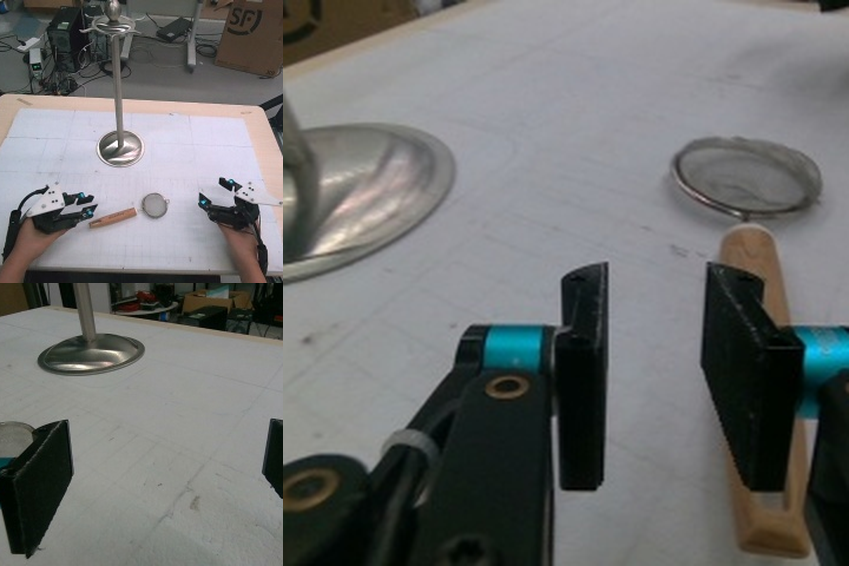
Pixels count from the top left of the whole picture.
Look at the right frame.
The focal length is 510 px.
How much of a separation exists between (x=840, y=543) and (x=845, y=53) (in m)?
0.417

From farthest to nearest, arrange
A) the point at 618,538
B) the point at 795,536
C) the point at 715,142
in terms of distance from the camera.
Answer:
1. the point at 715,142
2. the point at 618,538
3. the point at 795,536

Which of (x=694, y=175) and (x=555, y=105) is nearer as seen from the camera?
(x=694, y=175)

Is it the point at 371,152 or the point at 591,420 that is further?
the point at 371,152

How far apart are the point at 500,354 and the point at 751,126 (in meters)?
0.266

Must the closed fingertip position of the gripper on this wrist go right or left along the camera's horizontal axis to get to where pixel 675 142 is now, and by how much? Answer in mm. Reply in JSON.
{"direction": "right", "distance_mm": 44}

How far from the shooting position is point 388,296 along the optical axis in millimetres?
211

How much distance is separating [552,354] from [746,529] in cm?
7.1

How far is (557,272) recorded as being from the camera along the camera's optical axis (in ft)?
0.697

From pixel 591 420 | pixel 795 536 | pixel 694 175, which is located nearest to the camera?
pixel 591 420

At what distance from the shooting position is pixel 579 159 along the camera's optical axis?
280 millimetres

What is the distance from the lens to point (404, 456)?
66 millimetres

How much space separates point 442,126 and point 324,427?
21.2 centimetres

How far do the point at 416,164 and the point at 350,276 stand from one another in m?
0.084

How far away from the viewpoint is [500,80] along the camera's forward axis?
372 millimetres

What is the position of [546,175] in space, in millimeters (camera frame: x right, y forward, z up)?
(-10, 270, 56)

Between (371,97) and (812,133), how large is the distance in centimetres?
29.1

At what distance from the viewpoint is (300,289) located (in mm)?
219

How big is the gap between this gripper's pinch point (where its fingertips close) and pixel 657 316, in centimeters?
7.9

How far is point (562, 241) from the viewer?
22.7 centimetres

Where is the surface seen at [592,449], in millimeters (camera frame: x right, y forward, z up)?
(5, 82, -27)

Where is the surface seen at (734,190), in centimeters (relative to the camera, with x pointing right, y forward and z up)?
(8.3, 24.6, 4.6)

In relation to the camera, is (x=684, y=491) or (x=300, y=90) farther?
(x=300, y=90)

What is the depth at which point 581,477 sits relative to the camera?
0.278 ft

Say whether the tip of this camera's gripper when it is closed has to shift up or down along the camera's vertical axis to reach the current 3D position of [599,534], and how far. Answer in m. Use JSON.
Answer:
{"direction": "down", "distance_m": 0.059}

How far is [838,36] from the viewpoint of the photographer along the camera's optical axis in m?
0.404

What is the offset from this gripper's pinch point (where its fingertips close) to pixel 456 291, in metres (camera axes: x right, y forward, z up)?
(-0.063, 0.097, 0.004)
